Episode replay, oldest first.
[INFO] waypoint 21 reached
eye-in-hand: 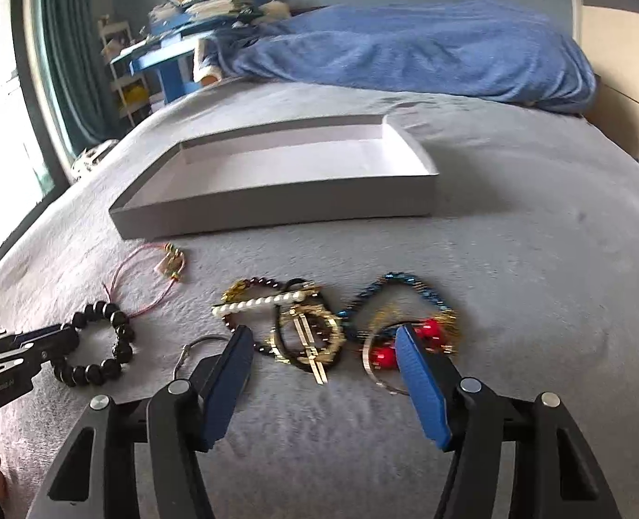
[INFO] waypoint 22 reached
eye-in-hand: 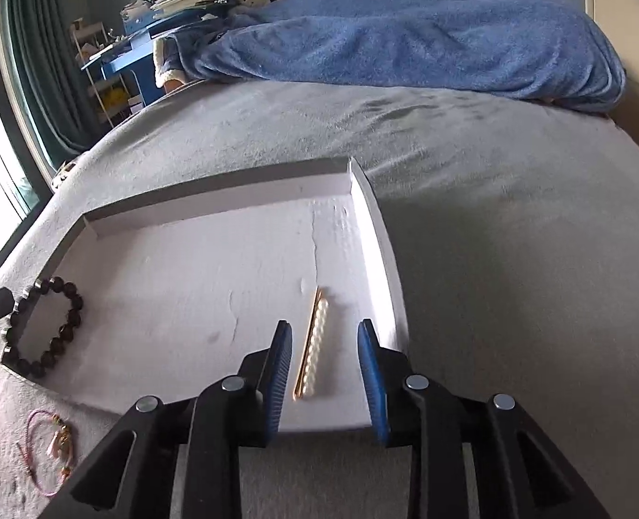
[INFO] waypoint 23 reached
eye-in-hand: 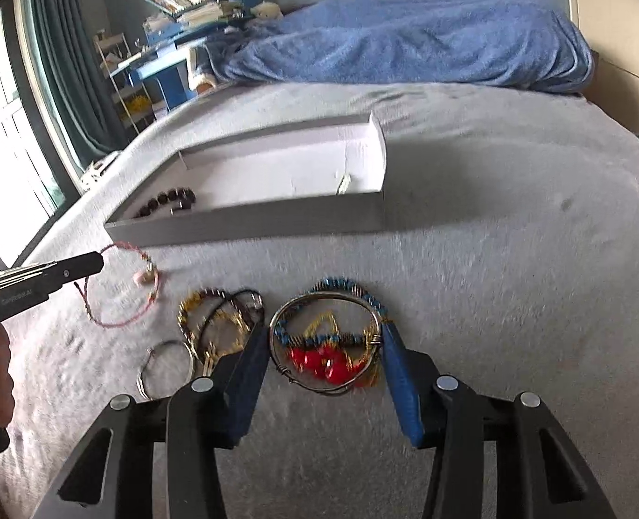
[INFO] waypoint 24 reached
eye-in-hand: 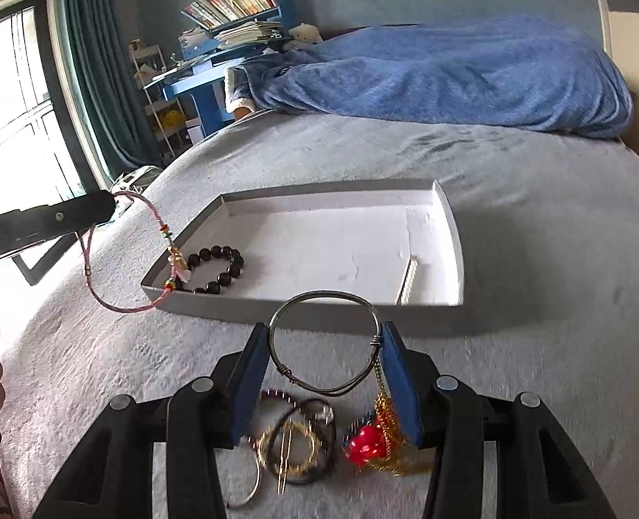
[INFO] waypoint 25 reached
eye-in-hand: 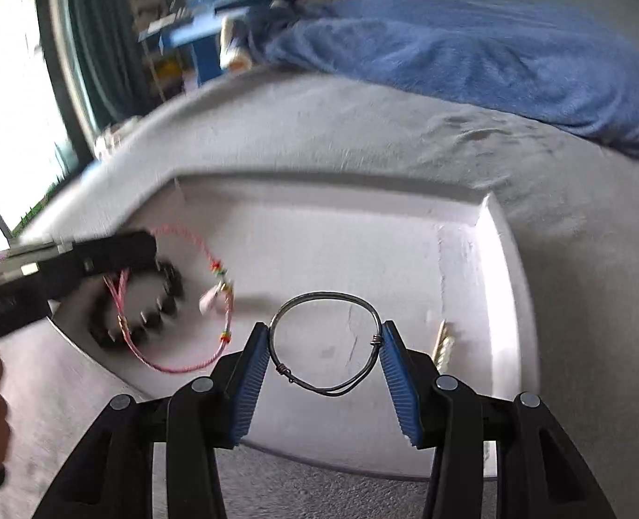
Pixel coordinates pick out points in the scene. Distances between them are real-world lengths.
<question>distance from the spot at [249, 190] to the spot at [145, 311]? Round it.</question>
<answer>0.14 m</answer>
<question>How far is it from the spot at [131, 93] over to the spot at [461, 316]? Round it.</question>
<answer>2.11 m</answer>
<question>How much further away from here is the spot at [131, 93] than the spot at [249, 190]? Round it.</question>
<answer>1.10 m</answer>
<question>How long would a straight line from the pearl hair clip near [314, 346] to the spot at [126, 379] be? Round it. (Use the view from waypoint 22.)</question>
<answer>0.12 m</answer>
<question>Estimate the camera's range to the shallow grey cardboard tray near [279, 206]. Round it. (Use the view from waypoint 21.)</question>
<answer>0.21 m</answer>
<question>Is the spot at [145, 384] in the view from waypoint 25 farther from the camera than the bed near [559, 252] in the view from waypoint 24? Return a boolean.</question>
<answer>false</answer>
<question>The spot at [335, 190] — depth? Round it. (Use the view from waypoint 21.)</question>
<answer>0.21 m</answer>
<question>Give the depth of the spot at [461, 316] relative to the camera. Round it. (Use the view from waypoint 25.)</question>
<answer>0.16 m</answer>
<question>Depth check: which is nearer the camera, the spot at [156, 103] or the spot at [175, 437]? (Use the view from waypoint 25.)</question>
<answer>the spot at [175, 437]</answer>
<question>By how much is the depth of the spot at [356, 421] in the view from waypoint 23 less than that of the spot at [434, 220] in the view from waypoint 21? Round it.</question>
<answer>0.10 m</answer>
